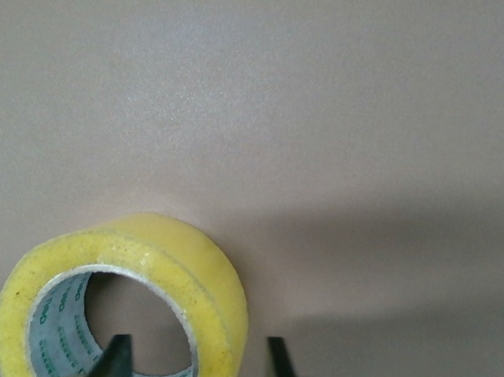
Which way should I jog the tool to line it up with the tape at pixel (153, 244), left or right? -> left
